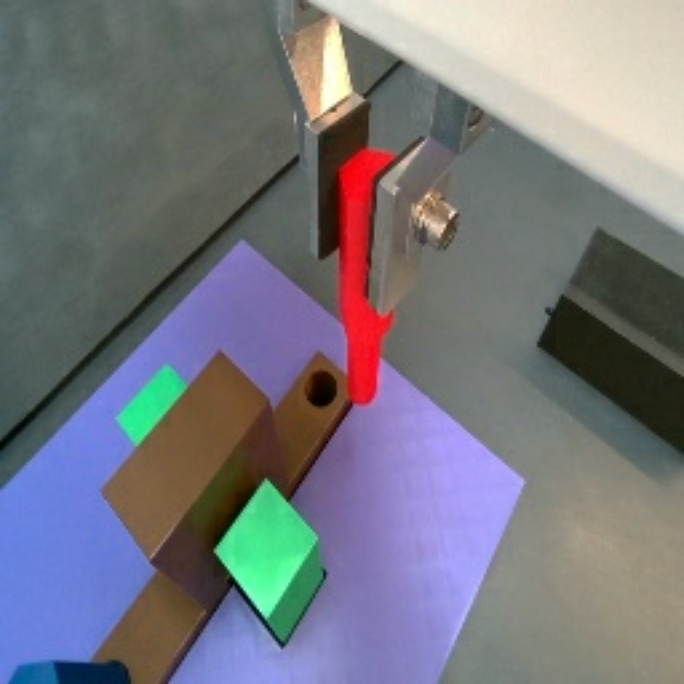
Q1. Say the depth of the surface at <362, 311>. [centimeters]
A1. Approximately 16.0 centimeters.

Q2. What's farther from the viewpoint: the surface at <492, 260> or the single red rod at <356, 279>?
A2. The surface at <492, 260>.

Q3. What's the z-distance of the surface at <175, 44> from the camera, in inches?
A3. Approximately 14.4 inches.

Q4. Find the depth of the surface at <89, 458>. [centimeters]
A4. Approximately 24.3 centimeters.

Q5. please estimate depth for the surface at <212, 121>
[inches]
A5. Approximately 15.2 inches.

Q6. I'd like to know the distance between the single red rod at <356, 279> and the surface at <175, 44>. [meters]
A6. Approximately 0.320 meters.

